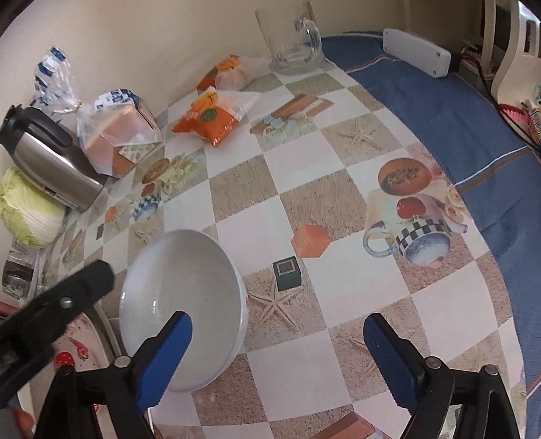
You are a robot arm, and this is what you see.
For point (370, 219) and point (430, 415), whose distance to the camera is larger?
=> Comparing point (430, 415) and point (370, 219), the more distant object is point (370, 219).
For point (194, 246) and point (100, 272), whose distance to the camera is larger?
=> Comparing point (100, 272) and point (194, 246), the more distant object is point (194, 246).
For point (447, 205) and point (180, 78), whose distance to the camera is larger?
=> Comparing point (180, 78) and point (447, 205), the more distant object is point (180, 78).
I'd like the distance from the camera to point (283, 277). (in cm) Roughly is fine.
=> Seen from the camera, point (283, 277) lies at a depth of 18 cm.
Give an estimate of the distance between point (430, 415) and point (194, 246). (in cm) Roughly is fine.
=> Taking depth into account, point (430, 415) and point (194, 246) are 17 cm apart.
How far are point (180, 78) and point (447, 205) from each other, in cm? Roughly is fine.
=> Point (180, 78) and point (447, 205) are 47 cm apart.
